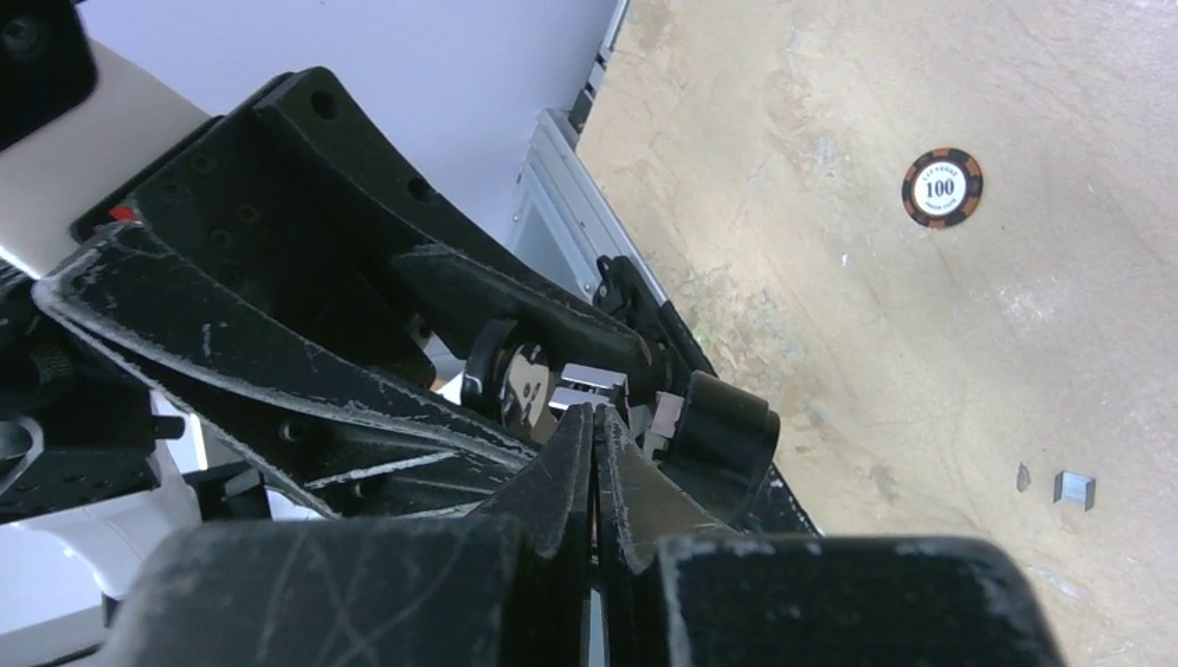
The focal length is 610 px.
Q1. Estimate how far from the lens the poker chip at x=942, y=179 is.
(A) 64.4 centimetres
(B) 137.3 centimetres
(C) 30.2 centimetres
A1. C

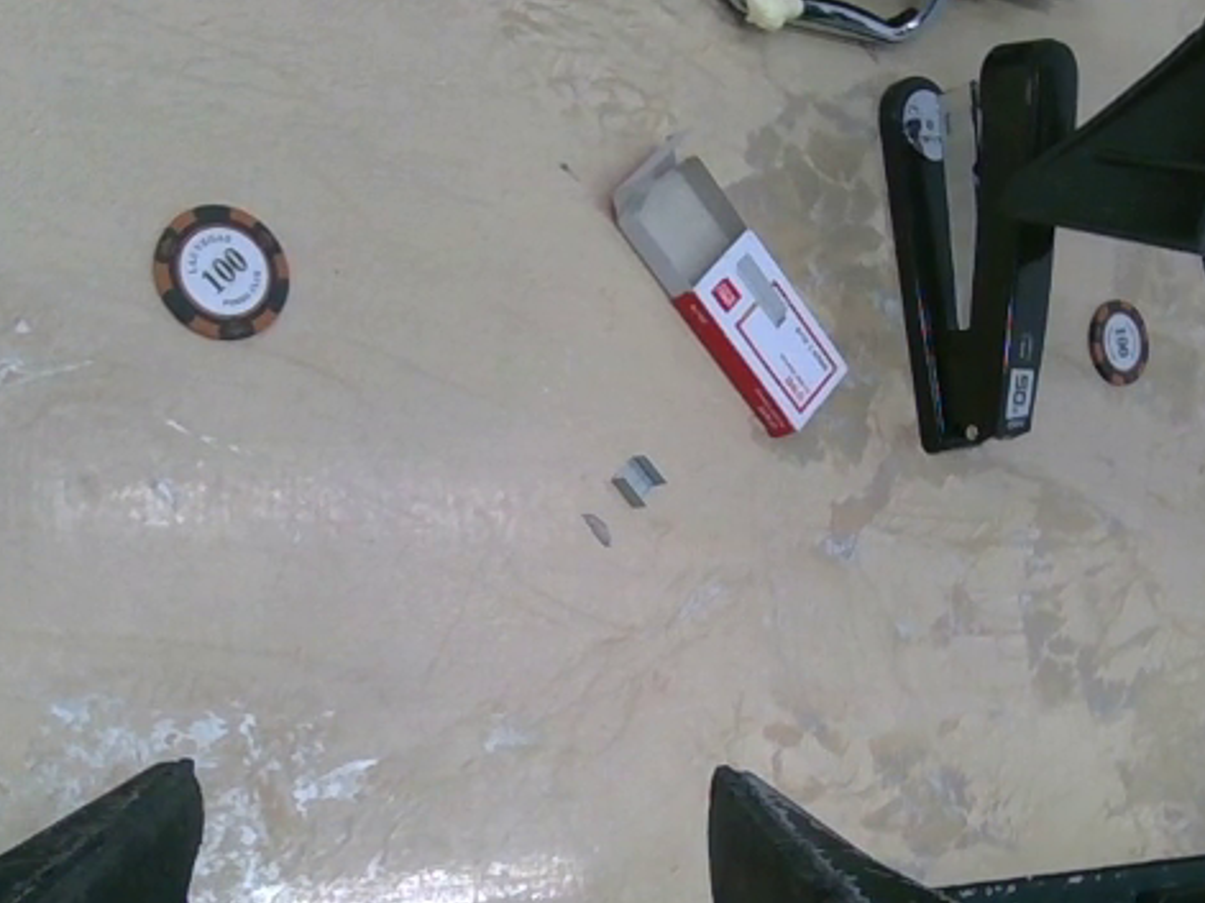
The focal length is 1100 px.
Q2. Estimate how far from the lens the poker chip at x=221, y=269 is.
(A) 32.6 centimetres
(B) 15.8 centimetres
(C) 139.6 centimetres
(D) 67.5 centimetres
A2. A

